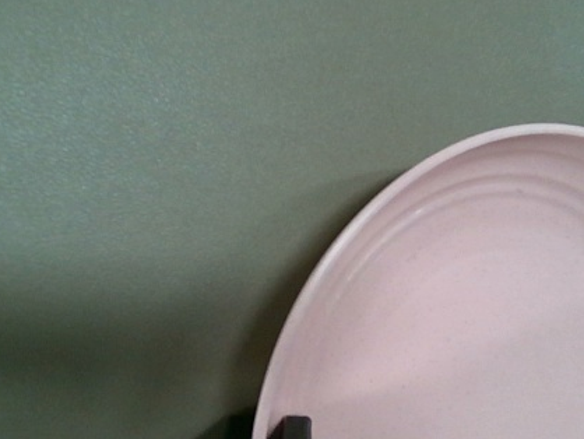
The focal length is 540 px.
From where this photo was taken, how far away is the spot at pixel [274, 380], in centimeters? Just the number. 13.5
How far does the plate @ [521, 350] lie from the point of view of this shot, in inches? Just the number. 7.4
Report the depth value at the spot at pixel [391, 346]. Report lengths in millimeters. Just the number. 170
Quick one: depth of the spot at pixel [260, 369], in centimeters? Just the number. 15.9
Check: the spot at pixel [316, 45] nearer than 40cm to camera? Yes.
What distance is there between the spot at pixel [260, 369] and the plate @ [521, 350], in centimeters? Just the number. 9.5
